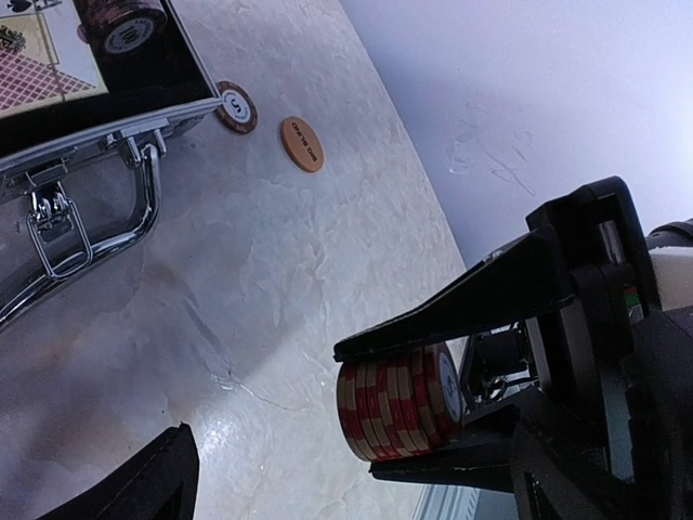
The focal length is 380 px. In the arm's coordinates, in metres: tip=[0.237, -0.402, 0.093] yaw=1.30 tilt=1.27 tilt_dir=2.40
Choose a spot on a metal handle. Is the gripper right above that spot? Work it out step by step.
Metal handle: pixel (70, 265)
Going straight down, the gripper lands at: (181, 448)
Offset right in the image: about -0.067 m
Offset up in the image: about 0.050 m
Image right, in the arm's axes = (cos(yaw), sin(yaw)) = (cos(1.30), sin(1.30)) = (0.267, 0.964)
Image up, in the arm's axes = (-sin(yaw), cos(yaw)) = (-0.964, 0.267)
Move = offset right * image right + offset up * image up = -0.067 * (0.267, 0.964) + 0.050 * (-0.964, 0.267) = (-0.066, -0.051) m
Target = tip + move = (0.237, -0.402) + (-0.066, -0.051) = (0.171, -0.453) m
Distance to move = sqrt((-0.066)^2 + (-0.051)^2) = 0.083 m
Lined up (within 0.02 m)? 0.083 >= 0.02, so no
